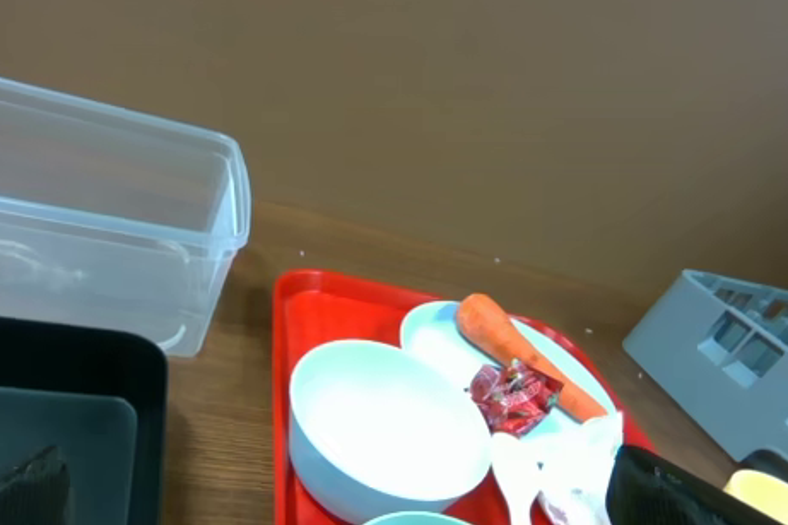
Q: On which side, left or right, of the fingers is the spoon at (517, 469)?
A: right
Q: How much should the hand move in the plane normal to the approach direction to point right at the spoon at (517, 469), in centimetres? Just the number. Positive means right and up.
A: [10.4, -17.8]
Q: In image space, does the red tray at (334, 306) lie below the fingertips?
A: no
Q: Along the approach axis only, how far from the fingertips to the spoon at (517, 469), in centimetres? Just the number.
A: 17.8
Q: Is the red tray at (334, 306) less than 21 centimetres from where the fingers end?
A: no
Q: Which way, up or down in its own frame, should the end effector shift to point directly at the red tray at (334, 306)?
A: down
